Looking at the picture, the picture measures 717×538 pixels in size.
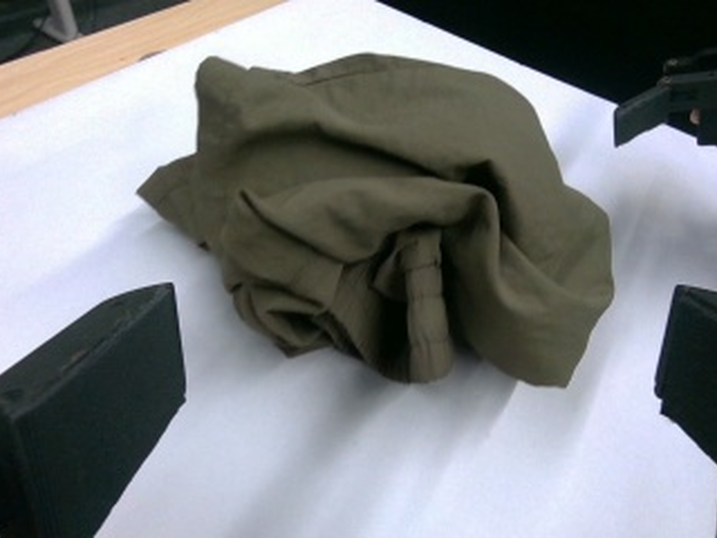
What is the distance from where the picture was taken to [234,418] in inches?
9.37

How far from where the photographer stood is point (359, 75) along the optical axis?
0.222m

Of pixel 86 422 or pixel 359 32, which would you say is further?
pixel 359 32

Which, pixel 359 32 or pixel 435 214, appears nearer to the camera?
pixel 435 214

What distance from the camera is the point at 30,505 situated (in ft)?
0.184

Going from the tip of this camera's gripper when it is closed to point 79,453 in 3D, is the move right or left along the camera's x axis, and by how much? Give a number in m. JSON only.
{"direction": "left", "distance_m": 0.050}

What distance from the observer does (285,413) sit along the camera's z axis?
24.3 centimetres

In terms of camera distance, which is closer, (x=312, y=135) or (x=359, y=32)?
(x=312, y=135)

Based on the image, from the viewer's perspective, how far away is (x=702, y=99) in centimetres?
29.0

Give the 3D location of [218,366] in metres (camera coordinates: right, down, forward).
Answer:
(-0.072, 0.051, 0.254)

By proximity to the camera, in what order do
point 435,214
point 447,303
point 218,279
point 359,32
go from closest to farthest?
point 435,214 → point 447,303 → point 218,279 → point 359,32

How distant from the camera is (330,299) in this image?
0.650 feet

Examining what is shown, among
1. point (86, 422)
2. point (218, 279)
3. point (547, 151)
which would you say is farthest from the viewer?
point (218, 279)

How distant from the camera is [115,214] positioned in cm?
31.0

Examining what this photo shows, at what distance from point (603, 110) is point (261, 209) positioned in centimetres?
44.6

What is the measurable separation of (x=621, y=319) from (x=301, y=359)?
0.212m

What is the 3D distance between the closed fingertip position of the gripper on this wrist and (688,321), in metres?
0.053

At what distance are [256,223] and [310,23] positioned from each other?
412mm

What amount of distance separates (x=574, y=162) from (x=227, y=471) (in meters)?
0.370

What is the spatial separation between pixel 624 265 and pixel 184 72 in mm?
389

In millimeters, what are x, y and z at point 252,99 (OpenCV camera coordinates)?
(-43, -68, 196)

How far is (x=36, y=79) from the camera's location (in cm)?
41.5

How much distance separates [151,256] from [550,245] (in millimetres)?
223

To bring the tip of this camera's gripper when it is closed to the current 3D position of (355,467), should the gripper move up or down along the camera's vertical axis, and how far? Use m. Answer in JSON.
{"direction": "down", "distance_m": 0.088}

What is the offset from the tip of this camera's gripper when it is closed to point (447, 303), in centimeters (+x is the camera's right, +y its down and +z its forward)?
(2.8, 1.0, 11.9)

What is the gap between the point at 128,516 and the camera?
0.673 ft

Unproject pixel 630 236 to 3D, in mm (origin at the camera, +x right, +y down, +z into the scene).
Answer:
(212, -25, 369)
